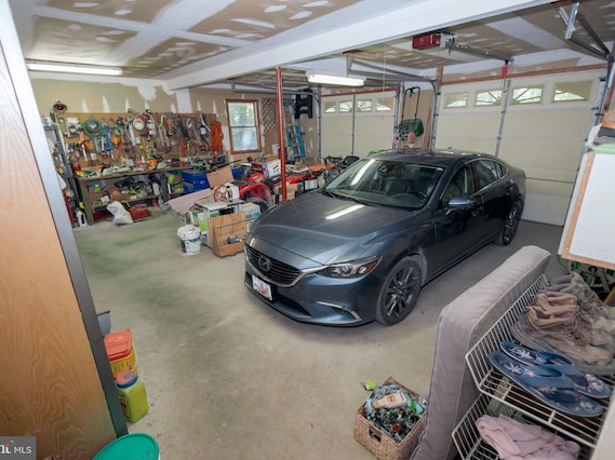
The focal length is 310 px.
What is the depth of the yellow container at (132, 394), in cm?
183.6
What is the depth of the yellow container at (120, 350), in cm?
191.4
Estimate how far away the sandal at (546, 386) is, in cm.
104.0
